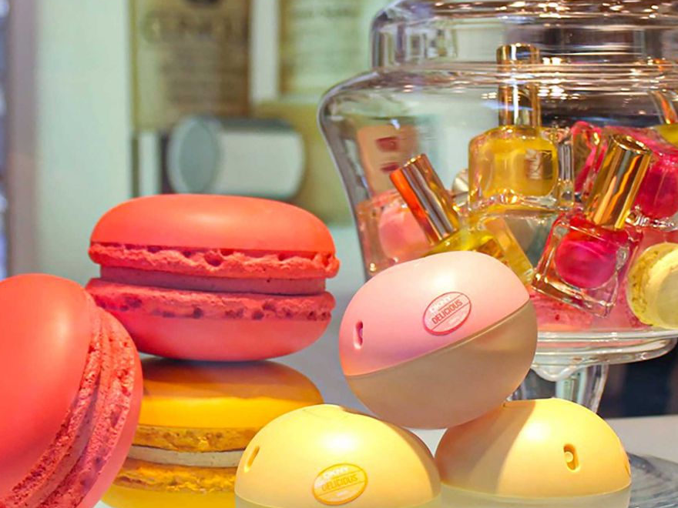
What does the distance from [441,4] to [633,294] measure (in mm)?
174

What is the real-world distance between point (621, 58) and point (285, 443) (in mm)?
250

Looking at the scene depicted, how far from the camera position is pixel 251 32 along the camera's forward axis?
29.8 inches

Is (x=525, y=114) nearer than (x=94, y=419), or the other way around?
(x=94, y=419)

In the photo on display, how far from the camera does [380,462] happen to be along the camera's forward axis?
0.38 m

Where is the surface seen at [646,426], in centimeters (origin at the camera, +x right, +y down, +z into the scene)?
(20, 11, 69)

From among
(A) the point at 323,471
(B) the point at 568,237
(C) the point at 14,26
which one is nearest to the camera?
(A) the point at 323,471

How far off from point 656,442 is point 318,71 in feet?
1.13

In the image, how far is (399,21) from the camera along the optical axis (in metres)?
0.55

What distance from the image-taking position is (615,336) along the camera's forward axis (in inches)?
18.8

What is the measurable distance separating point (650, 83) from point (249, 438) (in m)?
0.24

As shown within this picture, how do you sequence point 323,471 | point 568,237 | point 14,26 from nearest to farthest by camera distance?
point 323,471 → point 568,237 → point 14,26

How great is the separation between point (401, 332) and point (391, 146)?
0.55ft

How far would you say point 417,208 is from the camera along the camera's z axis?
18.8 inches

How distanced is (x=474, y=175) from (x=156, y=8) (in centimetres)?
35

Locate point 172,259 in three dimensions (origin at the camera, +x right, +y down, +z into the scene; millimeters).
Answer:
(-70, 2, 449)

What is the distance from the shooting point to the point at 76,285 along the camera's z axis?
45 cm

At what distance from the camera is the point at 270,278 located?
462mm

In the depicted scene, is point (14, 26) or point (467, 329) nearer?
point (467, 329)

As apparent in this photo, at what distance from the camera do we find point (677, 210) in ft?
1.55

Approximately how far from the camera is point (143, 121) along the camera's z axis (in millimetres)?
756

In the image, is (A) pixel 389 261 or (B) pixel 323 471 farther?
(A) pixel 389 261

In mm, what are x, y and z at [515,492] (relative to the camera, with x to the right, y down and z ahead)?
(63, 86, 387)
